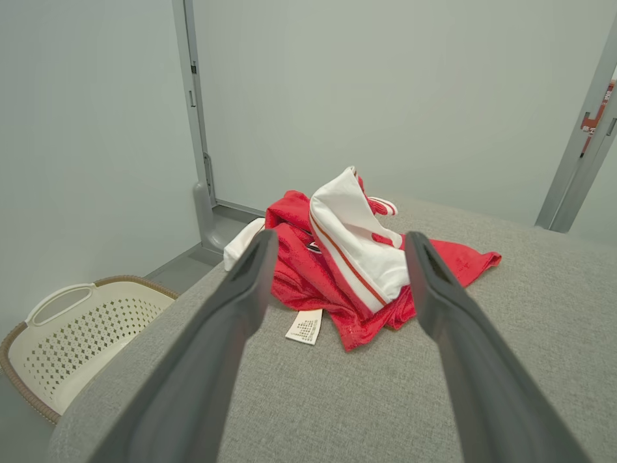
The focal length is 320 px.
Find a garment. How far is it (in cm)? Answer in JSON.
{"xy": [340, 266], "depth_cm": 26.9}
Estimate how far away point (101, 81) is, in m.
0.536
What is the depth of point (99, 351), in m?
0.630
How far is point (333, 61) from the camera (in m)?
0.767
